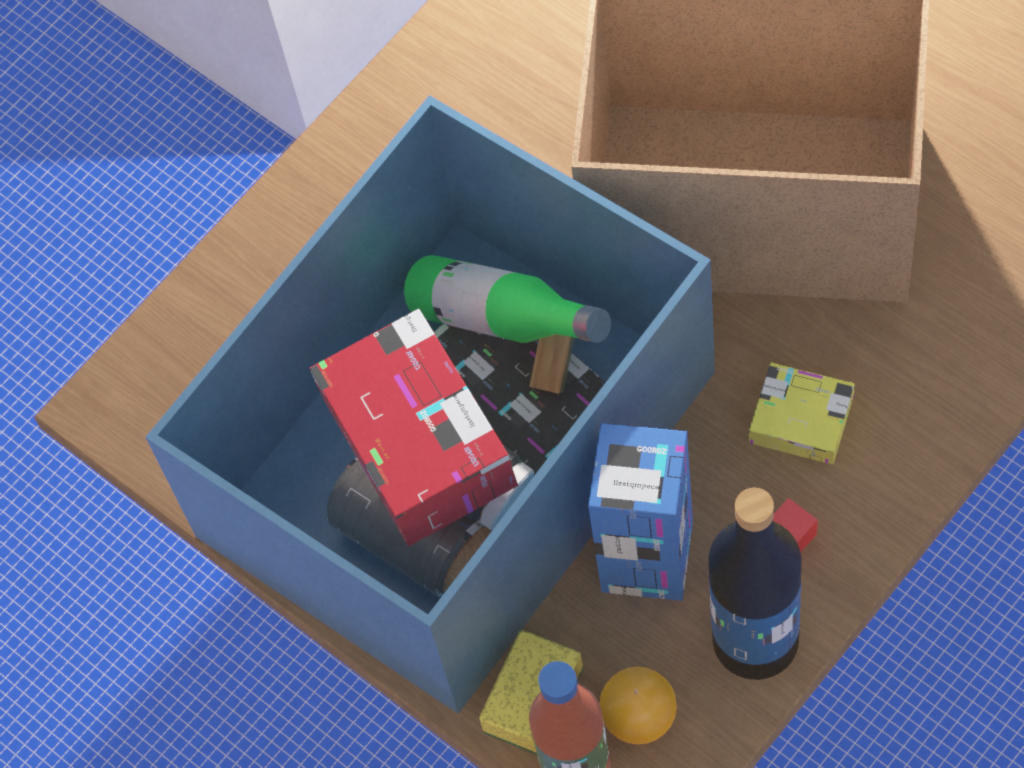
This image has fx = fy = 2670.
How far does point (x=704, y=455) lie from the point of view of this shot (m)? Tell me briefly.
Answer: The depth is 2.43m.
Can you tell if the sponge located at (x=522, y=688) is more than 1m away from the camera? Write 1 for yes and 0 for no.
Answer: 1
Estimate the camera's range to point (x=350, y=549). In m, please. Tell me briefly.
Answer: About 2.41m from the camera.
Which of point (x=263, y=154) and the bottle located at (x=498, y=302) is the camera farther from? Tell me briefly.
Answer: It would be point (x=263, y=154).
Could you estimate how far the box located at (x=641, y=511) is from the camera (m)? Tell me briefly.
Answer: The box located at (x=641, y=511) sits about 2.19m away.
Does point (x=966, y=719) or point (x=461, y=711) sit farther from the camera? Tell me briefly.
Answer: Point (x=966, y=719), it's more distant.
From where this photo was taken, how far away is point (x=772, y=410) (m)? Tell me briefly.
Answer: Approximately 2.41m.
